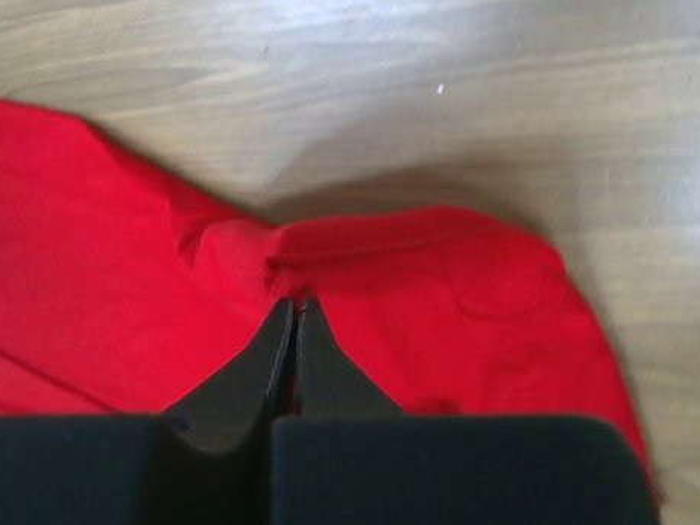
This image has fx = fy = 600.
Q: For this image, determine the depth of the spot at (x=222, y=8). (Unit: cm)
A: 27.0
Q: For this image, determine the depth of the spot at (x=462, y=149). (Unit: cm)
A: 25.8
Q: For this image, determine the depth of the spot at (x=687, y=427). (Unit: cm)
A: 27.6
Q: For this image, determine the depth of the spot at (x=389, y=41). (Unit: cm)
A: 24.8
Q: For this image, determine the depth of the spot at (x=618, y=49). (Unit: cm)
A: 21.9
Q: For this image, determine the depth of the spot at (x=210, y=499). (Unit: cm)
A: 5.0
